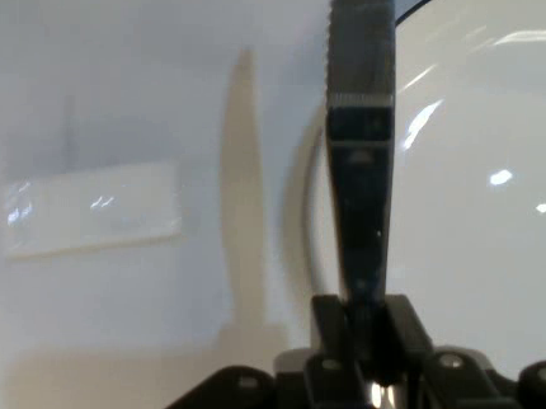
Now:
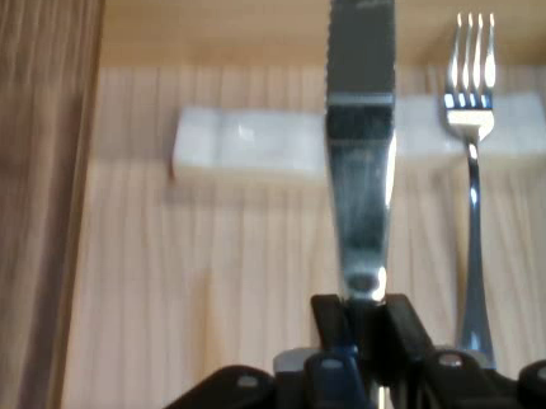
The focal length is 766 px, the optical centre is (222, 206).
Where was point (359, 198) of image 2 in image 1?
moved
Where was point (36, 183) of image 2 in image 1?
out of view
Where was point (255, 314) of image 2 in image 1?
out of view
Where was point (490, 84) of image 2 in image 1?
out of view
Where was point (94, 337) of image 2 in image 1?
out of view
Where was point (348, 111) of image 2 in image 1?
moved
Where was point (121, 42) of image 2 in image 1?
out of view
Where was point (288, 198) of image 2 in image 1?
out of view
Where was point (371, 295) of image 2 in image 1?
moved
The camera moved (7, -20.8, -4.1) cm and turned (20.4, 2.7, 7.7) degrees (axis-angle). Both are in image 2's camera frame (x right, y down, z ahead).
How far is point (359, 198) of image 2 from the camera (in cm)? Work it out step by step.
In image 1: it moved, so can't triangulate
Estimated depth ≈ 16.9 cm
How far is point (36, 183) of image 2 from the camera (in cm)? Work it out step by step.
In image 1: out of view, so can't triangulate
Estimated depth ≈ 34.3 cm
